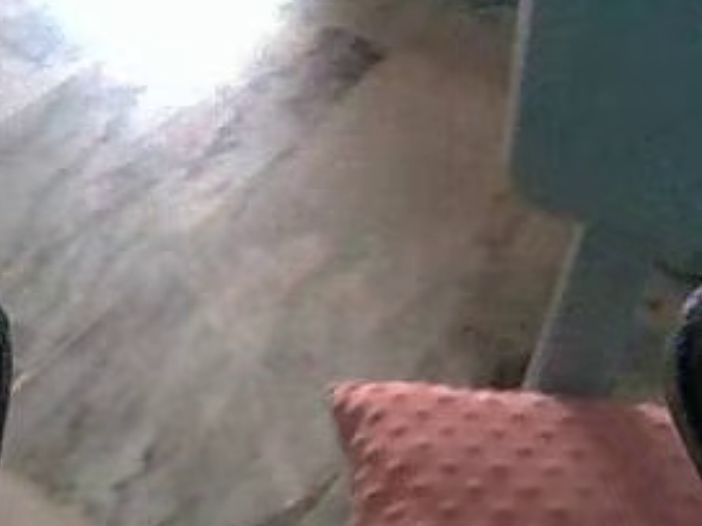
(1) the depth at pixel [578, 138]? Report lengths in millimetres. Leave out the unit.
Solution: 598
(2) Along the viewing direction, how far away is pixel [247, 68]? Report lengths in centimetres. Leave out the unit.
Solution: 155.7
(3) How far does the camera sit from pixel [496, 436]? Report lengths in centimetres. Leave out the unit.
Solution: 63.9
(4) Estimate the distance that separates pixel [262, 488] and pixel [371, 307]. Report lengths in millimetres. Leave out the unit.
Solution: 287
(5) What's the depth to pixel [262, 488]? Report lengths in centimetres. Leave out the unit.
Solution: 104.2
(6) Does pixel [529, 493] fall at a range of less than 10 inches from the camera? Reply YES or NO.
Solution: NO
